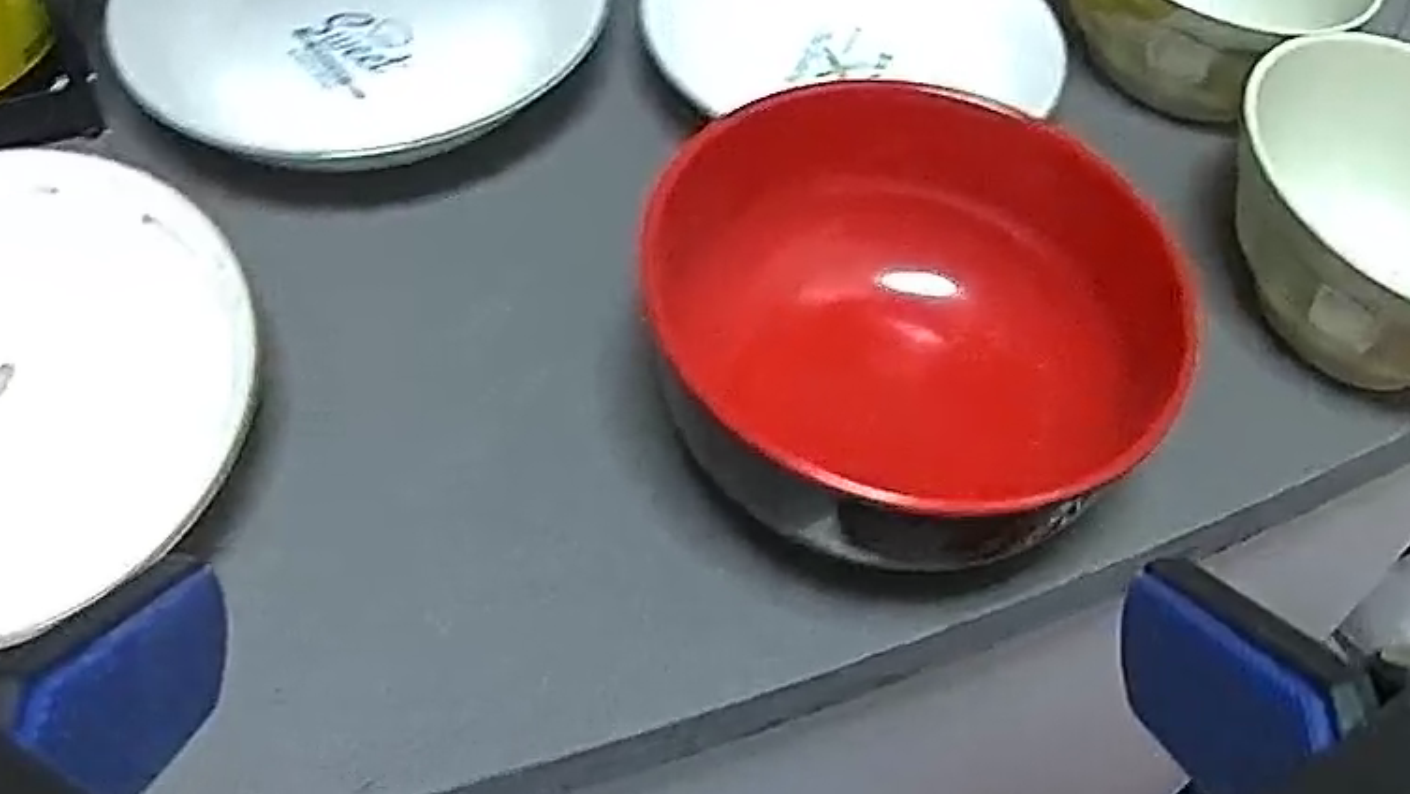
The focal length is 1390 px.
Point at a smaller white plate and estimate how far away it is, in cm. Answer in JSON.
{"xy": [852, 12], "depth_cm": 58.9}
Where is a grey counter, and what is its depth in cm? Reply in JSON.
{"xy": [487, 489], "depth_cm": 42.2}
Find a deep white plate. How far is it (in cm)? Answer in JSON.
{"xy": [356, 2], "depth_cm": 56.9}
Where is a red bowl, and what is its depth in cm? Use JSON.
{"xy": [918, 311], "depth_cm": 45.7}
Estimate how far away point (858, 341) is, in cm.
45.0
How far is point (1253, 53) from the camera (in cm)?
51.4
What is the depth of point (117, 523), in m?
0.380
